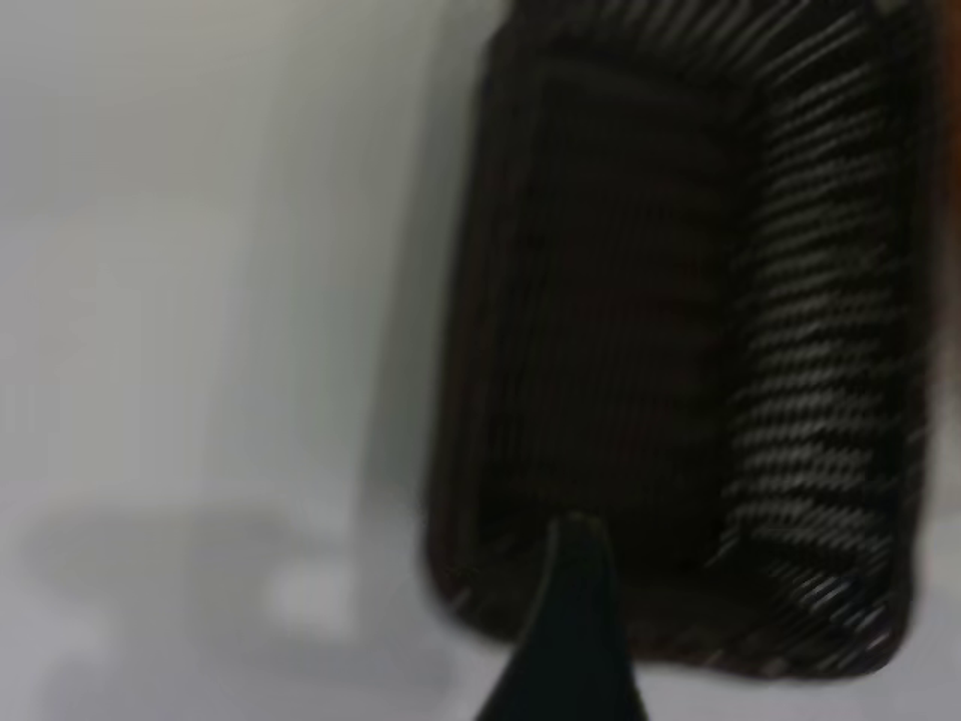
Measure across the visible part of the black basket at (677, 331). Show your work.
Actual size ≈ 19.0 cm
Edges: (446, 318), (931, 344)
Apparent size = √((931 - 446)² + (344 - 318)²) = 486 px
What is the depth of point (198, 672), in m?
0.365
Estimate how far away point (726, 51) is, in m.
0.451
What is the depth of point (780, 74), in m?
0.449
